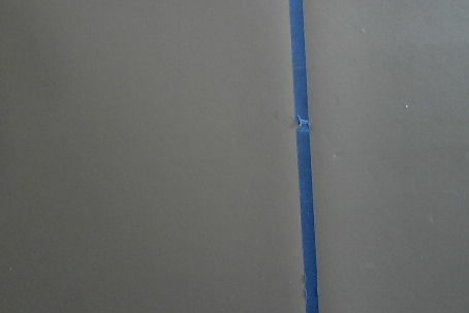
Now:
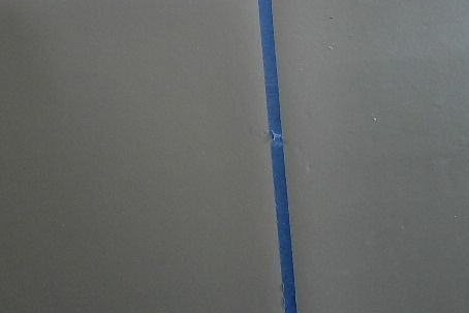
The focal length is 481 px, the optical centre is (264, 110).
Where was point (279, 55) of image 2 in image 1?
[308, 37]
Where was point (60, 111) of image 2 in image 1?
[76, 90]
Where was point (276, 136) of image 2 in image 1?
[302, 122]
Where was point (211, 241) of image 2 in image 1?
[231, 229]
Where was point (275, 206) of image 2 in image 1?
[299, 194]
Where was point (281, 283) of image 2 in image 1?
[303, 274]
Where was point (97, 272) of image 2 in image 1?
[113, 259]
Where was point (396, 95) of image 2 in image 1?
[429, 82]
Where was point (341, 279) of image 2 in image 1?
[365, 271]
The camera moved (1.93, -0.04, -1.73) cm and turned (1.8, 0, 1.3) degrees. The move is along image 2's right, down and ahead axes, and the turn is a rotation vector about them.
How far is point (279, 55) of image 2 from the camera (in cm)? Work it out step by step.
Match in image 1: (308, 37)
Lens distortion: small
Without the rotation = (308, 37) rotated by (-1.8, 0, -1.3) degrees = (306, 51)
Disparity in x = 306 - 279 = 27 px
Pixels from centre = 306 - 264 = 42 px
Depth = (focal length * move right - pixels from centre * move ahead) / disparity = (481 * 1.93 - 42 * (-1.73)) / 27 = (928.33 - (-72.66)) / 27 = 1000.99 / 27 = 37.1 cm
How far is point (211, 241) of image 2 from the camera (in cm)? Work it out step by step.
Match in image 1: (231, 229)
Lens distortion: small
Without the rotation = (231, 229) rotated by (-1.8, 0, -1.3) degrees = (234, 246)
Disparity in x = 234 - 211 = 23 px
Pixels from centre = 234 - 264 = -30 px
Depth = (focal length * move right - pixels from centre * move ahead) / disparity = (481 * 1.93 - (-30) * (-1.73)) / 23 = (928.33 - 51.9) / 23 = 876.43 / 23 = 38.1 cm
